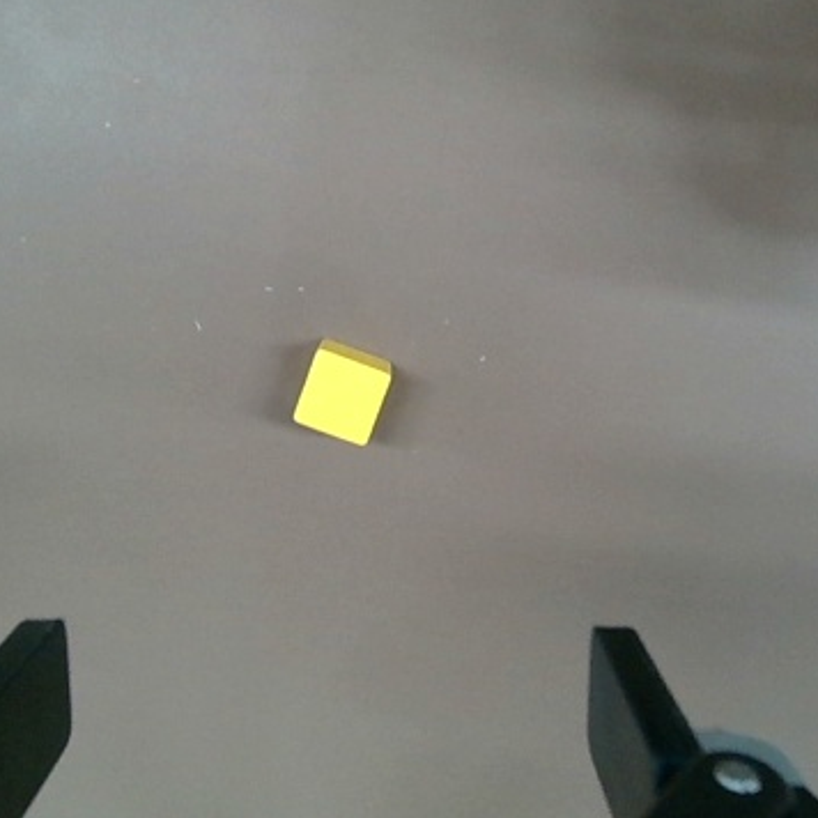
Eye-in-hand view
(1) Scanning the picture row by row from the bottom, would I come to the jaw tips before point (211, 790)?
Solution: No.
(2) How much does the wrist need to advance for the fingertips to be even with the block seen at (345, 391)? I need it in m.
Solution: Approx. 0.393 meters.
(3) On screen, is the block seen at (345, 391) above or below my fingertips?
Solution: Above.
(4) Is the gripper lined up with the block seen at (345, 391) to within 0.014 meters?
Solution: No.
